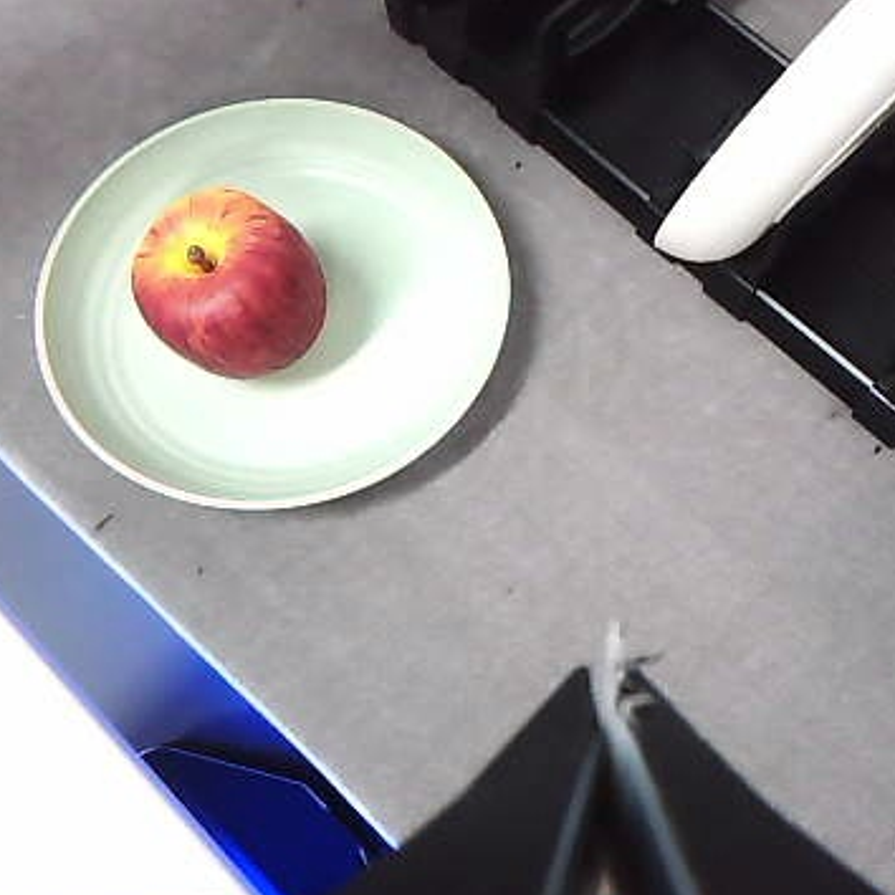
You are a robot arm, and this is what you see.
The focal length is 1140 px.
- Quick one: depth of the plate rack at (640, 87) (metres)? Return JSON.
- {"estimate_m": 0.56}
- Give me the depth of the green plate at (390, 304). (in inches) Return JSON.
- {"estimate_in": 20}
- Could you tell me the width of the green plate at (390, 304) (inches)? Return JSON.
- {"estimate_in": 8}
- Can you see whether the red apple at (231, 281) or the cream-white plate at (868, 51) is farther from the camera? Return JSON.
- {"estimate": "red apple"}
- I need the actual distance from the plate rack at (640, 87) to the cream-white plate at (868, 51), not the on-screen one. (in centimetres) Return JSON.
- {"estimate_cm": 23}
